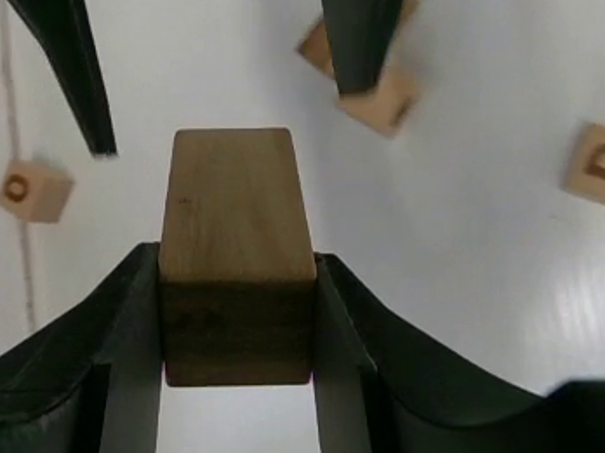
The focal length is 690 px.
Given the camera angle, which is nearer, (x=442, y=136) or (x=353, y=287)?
(x=353, y=287)

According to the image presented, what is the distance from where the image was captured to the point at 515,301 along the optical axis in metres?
0.338

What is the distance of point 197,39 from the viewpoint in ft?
1.296

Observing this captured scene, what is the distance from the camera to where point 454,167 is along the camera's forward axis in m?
0.348

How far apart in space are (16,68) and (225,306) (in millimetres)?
373

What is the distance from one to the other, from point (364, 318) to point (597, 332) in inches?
10.09

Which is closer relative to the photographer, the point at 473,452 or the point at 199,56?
the point at 473,452

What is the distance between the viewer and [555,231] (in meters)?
0.333

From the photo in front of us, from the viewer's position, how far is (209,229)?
136mm

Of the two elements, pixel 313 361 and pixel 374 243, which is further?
pixel 374 243

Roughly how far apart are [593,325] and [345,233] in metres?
0.124

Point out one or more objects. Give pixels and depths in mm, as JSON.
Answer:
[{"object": "short brown wood brick", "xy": [235, 226], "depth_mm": 138}]

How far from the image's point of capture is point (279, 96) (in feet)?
1.240

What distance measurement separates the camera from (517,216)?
338 mm

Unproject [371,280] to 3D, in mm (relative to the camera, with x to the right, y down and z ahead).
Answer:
(35, 27, 359)

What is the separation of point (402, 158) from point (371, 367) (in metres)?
0.278

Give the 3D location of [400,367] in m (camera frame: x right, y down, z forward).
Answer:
(0.012, 0.017, 0.087)

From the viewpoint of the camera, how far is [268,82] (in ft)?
1.247
